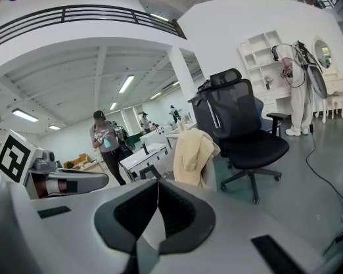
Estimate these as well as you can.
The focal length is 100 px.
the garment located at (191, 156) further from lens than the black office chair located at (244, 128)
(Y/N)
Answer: N
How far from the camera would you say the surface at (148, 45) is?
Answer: 142.5 cm
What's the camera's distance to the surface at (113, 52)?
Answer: 146.0 cm
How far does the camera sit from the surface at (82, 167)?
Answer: 266.7 cm
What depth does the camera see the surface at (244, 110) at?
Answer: 87.3 cm
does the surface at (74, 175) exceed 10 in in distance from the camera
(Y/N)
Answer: N
